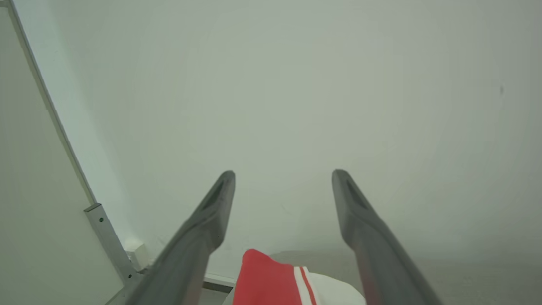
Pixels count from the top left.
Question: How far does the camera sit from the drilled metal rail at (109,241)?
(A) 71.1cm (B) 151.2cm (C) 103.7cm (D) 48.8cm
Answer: A

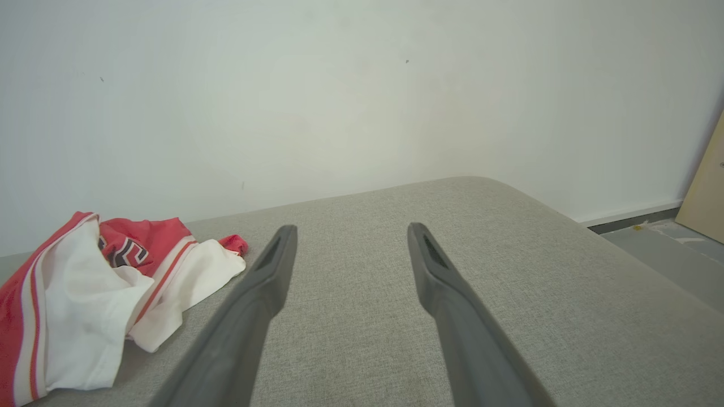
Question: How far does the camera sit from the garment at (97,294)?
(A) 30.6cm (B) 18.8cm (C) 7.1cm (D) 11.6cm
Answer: B

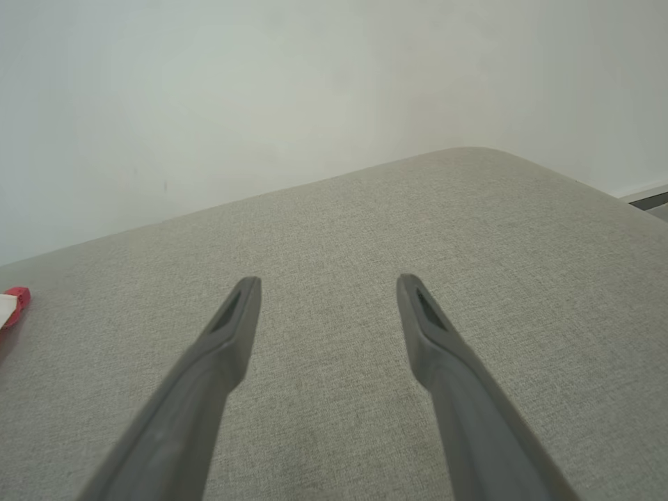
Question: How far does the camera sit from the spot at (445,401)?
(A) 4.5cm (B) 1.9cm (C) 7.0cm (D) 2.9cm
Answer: C

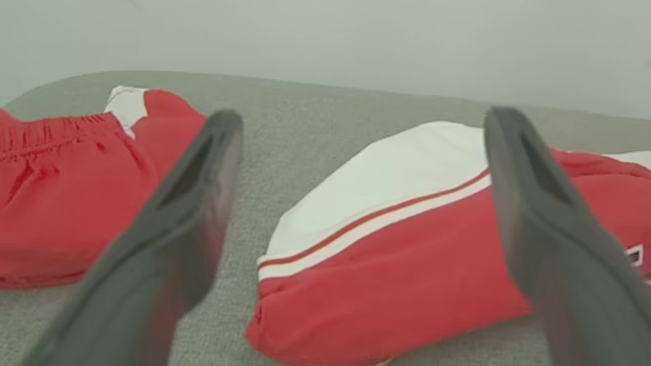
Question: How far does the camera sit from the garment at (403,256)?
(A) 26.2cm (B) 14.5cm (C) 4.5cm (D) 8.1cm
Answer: A

